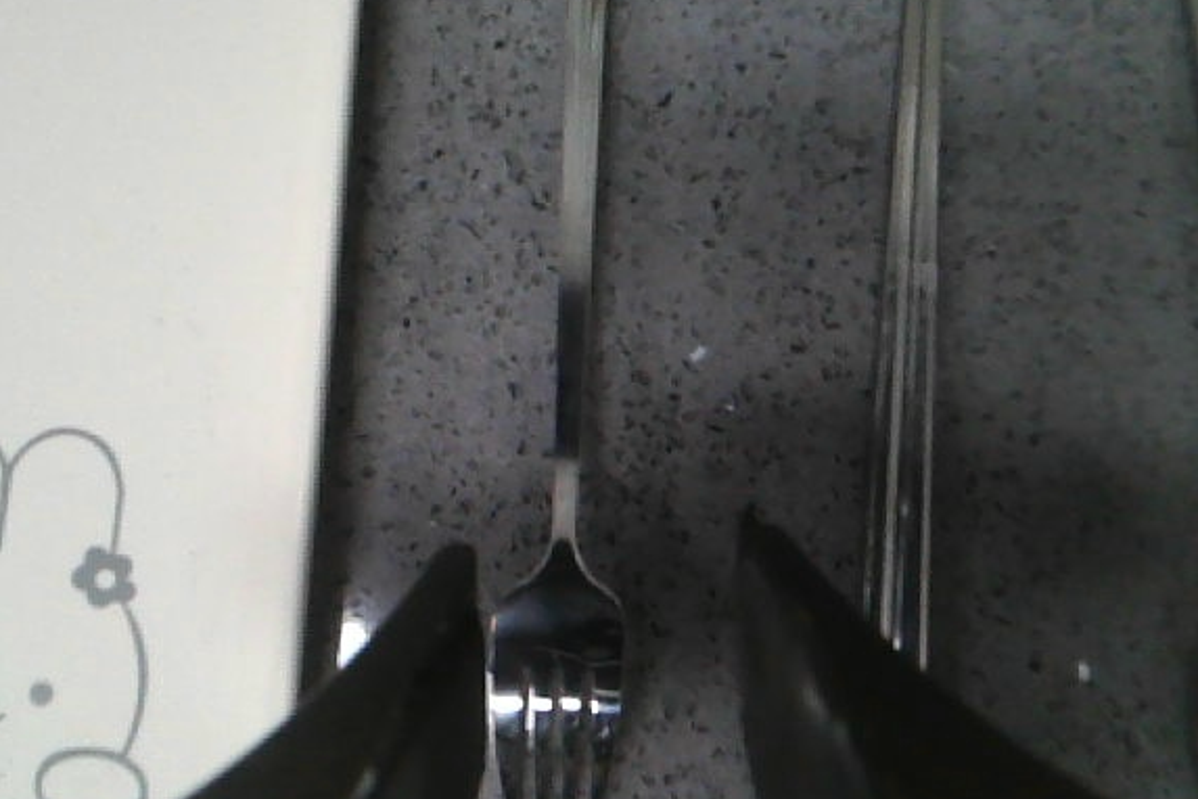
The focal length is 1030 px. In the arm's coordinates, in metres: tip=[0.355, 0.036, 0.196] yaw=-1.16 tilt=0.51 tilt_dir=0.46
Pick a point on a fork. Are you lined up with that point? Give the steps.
Fork: pixel (553, 668)
Where the gripper would land: (627, 561)
Error right in the image ≈ -0.013 m
Error up in the image ≈ -0.017 m
Image right, in the arm's axes = (cos(yaw), sin(yaw)) = (cos(-1.16), sin(-1.16)) = (0.399, -0.917)
Image up, in the arm's axes = (-sin(yaw), cos(yaw)) = (0.917, 0.399)
Move = error right × image right + error up × image up = -0.013 × (0.399, -0.917) + (-0.017) × (0.917, 0.399) = (-0.021, 0.005) m
Goal = tip + move = (0.355, 0.036) + (-0.021, 0.005) = (0.334, 0.041) m
Distance to move = √((-0.021)² + 0.005²) = 0.022 m
Lined up (within 0.02 m)? 0.022 ≥ 0.02, so no
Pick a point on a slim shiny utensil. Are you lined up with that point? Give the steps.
Slim shiny utensil: pixel (897, 584)
Where the gripper would land: (627, 561)
Error right in the image ≈ 0.051 m
Error up in the image ≈ -0.005 m
Image right, in the arm's axes = (cos(yaw), sin(yaw)) = (cos(-1.16), sin(-1.16)) = (0.399, -0.917)
Image up, in the arm's axes = (-sin(yaw), cos(yaw)) = (0.917, 0.399)
Move = error right × image right + error up × image up = 0.051 × (0.399, -0.917) + (-0.005) × (0.917, 0.399) = (0.016, -0.049) m
Goal = tip + move = (0.355, 0.036) + (0.016, -0.049) = (0.371, -0.013) m
Distance to move = √(0.016² + (-0.049)²) = 0.052 m
Lined up (within 0.02 m)? 0.052 ≥ 0.02, so no
